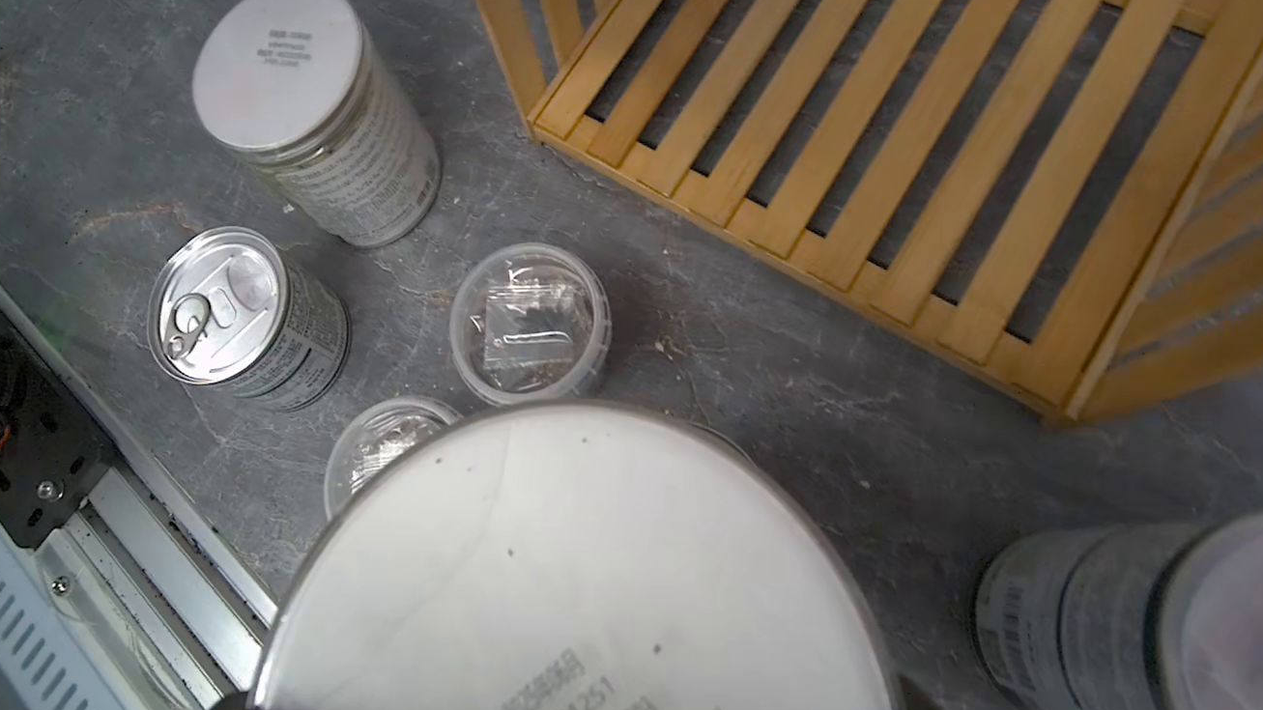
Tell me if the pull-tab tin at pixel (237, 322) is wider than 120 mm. no
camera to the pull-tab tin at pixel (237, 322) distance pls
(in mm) 310 mm
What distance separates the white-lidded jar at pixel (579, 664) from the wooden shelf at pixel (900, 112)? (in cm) 33.4 cm
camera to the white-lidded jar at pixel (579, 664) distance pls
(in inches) 3.4 in
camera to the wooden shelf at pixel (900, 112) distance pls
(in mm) 328 mm
